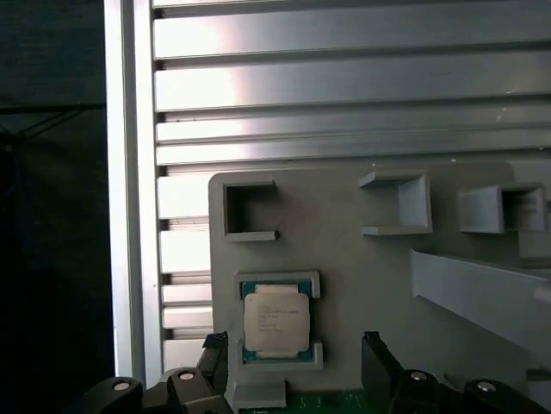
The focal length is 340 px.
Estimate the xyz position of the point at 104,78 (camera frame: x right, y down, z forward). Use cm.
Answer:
(-56.4, -44.1, 113.0)

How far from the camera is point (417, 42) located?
25.0 centimetres

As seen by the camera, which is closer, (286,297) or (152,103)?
(286,297)

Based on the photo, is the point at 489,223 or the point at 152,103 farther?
the point at 152,103

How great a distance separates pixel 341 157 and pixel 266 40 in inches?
4.07

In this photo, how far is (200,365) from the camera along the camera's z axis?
0.12m

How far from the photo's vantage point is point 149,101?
0.26 meters

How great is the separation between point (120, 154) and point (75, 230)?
1.01 meters

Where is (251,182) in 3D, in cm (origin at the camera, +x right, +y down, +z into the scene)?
(-1.3, -1.7, 20.9)

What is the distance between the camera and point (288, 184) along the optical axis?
0.24 m

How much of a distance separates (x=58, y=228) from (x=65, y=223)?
31mm

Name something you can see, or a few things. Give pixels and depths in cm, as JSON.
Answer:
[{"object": "ribbed metal table", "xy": [344, 86], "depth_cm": 25.1}, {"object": "cpu", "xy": [275, 322], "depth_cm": 22.5}]

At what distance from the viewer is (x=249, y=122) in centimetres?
25.3

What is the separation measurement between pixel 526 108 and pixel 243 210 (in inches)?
8.65

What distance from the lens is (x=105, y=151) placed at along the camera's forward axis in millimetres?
1118

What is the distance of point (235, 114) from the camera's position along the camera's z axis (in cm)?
25.4

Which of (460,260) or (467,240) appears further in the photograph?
(467,240)

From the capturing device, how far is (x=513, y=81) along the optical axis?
248 mm
